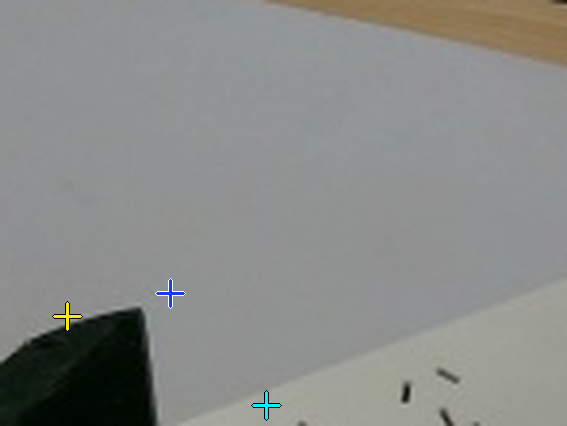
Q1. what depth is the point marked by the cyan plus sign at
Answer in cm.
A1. 24.8 cm

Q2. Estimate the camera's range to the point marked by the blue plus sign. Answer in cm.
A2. 32.8 cm

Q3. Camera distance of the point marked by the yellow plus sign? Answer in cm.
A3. 32.8 cm

